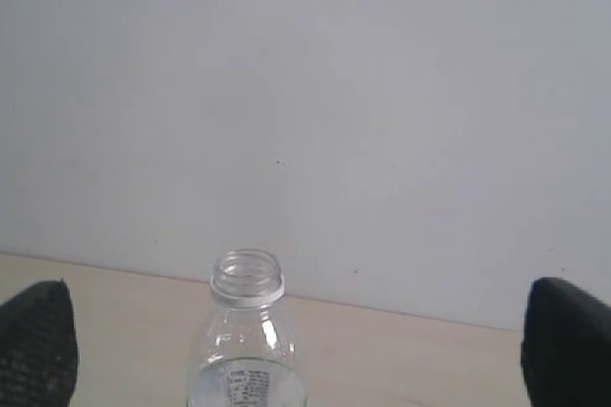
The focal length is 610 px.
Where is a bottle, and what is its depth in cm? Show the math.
Location: (245, 396)
Edges: (189, 363), (298, 363)
Apparent size = 298 − 189 = 109 px
Actual size ≈ 6.2 cm
Depth = focal length × actual size / apparent size = 610 × 6.2 / 109 = 34.7 cm
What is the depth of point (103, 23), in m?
0.636
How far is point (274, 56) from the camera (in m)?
0.612
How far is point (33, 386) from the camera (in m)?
0.096
